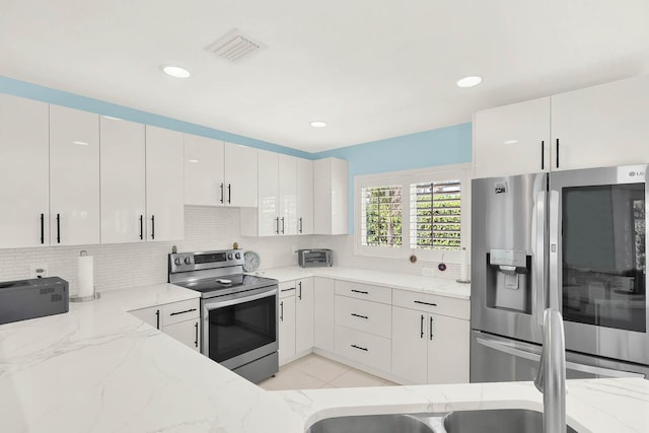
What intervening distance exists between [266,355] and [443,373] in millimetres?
1531

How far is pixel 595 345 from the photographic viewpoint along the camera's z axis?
1.86 metres

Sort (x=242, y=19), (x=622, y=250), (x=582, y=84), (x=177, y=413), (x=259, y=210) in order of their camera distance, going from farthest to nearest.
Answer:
(x=259, y=210)
(x=582, y=84)
(x=622, y=250)
(x=242, y=19)
(x=177, y=413)

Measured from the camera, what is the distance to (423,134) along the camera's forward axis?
131 inches

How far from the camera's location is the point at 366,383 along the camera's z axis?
293 cm

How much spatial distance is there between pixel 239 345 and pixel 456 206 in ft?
7.64

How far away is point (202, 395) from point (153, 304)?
1.46 m

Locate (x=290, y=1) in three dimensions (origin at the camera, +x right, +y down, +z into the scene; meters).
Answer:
(-0.14, -0.91, 1.36)

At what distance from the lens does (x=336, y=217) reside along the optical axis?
3824mm

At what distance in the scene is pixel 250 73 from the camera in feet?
6.59

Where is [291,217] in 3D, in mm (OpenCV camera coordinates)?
(-375, 12, 3682)

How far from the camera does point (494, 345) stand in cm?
222

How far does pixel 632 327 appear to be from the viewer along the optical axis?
1.77 meters

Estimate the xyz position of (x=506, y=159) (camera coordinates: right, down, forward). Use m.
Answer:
(1.29, -0.40, 2.29)

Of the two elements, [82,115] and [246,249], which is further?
[246,249]

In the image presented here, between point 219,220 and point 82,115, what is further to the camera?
point 219,220

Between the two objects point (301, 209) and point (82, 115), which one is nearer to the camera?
point (82, 115)

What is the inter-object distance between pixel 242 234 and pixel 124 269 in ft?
3.78

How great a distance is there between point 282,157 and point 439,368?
2.53 m

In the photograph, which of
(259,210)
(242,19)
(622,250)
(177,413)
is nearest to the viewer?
(177,413)

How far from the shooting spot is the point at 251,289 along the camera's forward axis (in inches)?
112

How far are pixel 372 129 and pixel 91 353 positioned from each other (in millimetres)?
2781

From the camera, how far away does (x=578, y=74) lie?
2.00 metres
